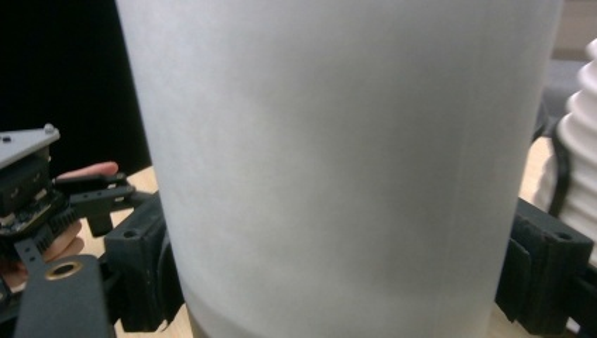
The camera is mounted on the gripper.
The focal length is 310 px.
When you look at this picture and think about how far things are from the camera, which would you say is nearer, the spot at (x=404, y=162) or the spot at (x=162, y=272)?
the spot at (x=404, y=162)
Find the depth of the spot at (x=196, y=27).
approximately 3.9 cm
From where this photo was taken, how far away is the spot at (x=228, y=31)?
approximately 3.7 cm
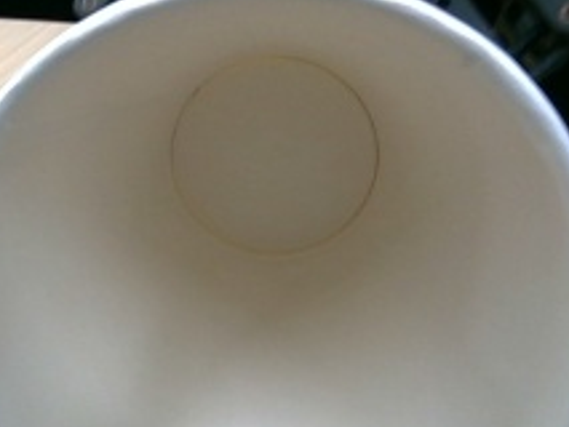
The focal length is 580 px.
When you look at this picture and think about how far things are from the camera, which would you say is nearer, the spot at (x=311, y=342) or the spot at (x=54, y=350)?
the spot at (x=54, y=350)
Find the depth of the spot at (x=559, y=209).
approximately 7.1 cm
From where this photo was taken, how far away is the spot at (x=428, y=348)?
approximately 9.4 cm
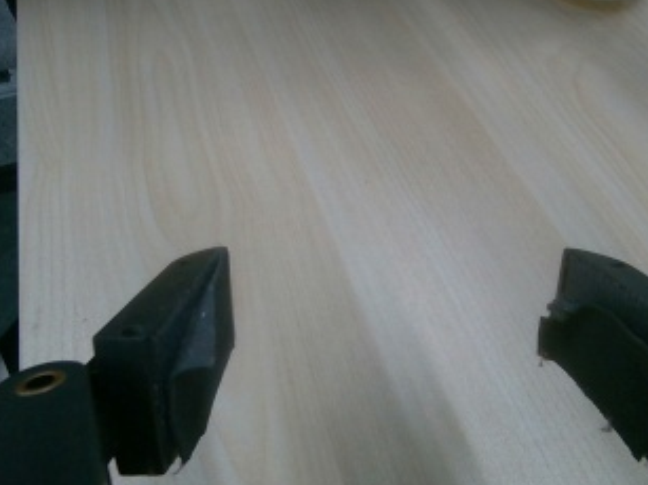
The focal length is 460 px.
When you look at this picture and think about how far things are from the camera, which would you say is nearer, the spot at (x=125, y=184) or the spot at (x=169, y=85)?
the spot at (x=125, y=184)
Find the depth of the spot at (x=625, y=173).
approximately 18.1 cm
From where this photo was taken, how far away is the spot at (x=423, y=230)?
approximately 17.2 cm
